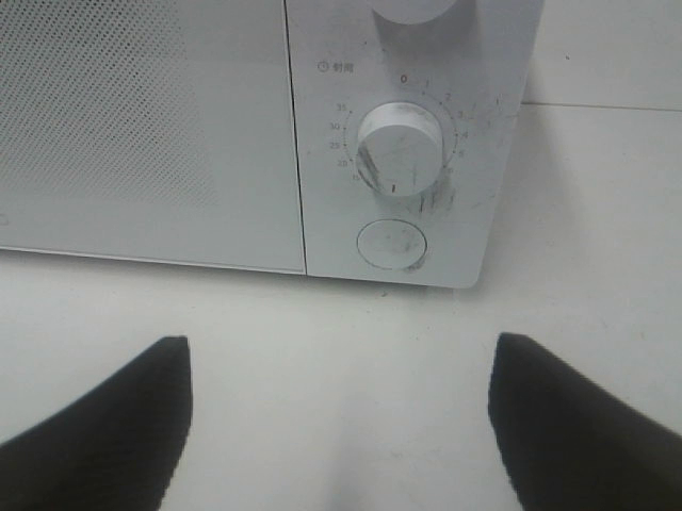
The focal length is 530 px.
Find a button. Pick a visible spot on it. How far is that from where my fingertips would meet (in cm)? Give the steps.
Where the fingertips would meet: at (341, 372), depth ≈ 12.0 cm
Button: at (389, 244), depth ≈ 27.3 cm
Forward = object depth − fingertip depth = 27.3 − 12.0 = 15.3 cm
Right of the fingertips ≈ 2.5 cm
Down from the fingertips ≈ -2.6 cm
Total distance = √(forward² + right² + down²) = √(15.3² + 2.5² + (-2.6)²) = 15.7 cm
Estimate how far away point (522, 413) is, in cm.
10.4
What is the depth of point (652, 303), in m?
0.303
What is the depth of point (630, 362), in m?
0.273
